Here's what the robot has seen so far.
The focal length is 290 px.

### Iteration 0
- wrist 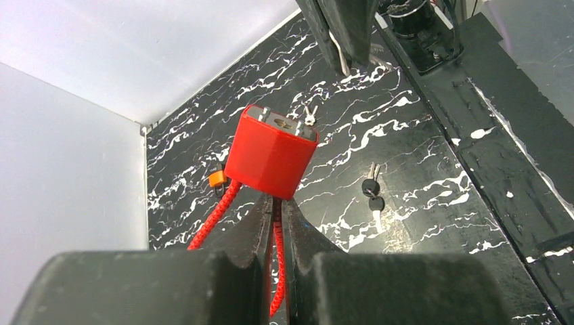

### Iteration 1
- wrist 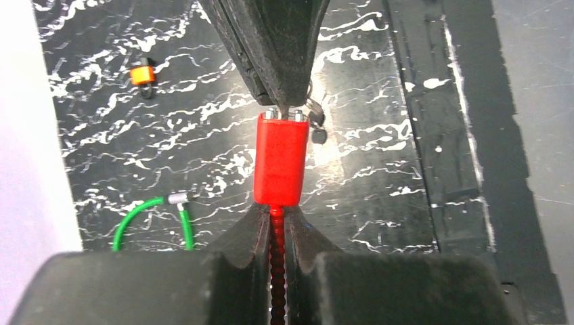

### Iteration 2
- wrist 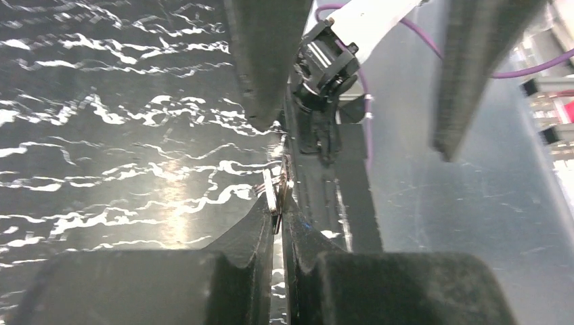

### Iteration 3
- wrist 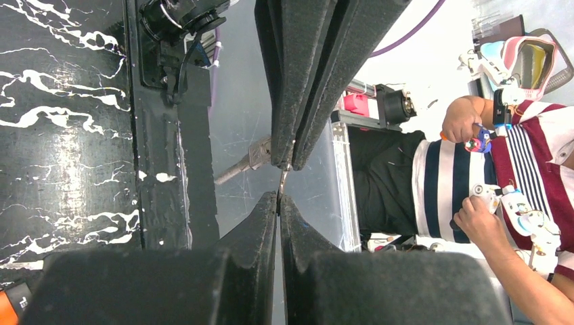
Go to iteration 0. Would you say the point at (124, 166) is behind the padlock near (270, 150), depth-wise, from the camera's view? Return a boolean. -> True
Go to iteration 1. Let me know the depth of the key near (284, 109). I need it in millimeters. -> Roughly 101 millimeters
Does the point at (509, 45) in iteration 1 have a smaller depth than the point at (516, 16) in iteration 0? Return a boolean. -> True
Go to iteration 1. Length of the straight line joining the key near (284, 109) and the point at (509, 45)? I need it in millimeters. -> Roughly 409 millimeters
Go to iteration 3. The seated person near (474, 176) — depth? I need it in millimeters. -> Roughly 859 millimeters
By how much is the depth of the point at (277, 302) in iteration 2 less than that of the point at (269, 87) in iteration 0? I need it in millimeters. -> 268 millimeters
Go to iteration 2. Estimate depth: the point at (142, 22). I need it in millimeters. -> Roughly 497 millimeters
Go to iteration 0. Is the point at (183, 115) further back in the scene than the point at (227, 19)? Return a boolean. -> True
